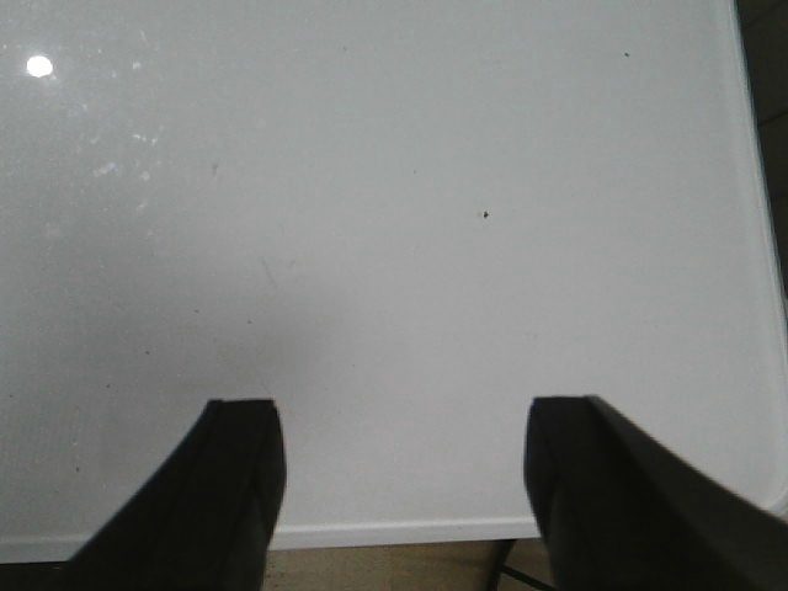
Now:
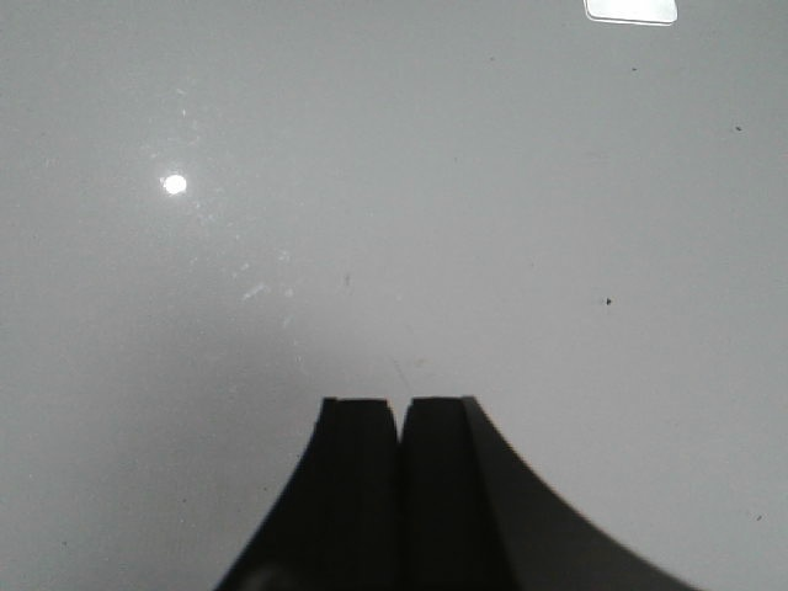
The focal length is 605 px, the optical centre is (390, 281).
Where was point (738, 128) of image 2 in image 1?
[627, 56]
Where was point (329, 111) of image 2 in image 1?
out of view
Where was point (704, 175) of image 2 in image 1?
[590, 99]
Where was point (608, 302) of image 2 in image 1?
[486, 215]
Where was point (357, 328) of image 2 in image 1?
[225, 220]
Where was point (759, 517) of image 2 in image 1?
hidden
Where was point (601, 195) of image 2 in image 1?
[491, 107]
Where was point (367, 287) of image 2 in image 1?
[239, 177]
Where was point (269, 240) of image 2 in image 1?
[126, 113]
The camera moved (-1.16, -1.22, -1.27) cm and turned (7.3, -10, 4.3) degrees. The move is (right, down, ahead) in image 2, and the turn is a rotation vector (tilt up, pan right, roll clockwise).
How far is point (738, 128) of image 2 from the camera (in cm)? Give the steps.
In image 1: (627, 56)
Lens distortion: small
Without the rotation = (627, 56) rotated by (-7.3, 10, -4.3) degrees = (730, 104)
Disparity in y = 104 − 128 = -24 px
Pixels from centre = 104 − 281 = -177 px
Depth = (focal length × move down − pixels from centre × move ahead) / disparity = (605 × (-1.22) − (-177) × (-1.27)) / (-24) = (-738.1 − 224.79) / (-24) = -962.89 / (-24) = 40.1 cm
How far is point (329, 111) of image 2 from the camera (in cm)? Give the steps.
In image 1: out of view, so can't triangulate
Depth ≈ 38.4 cm
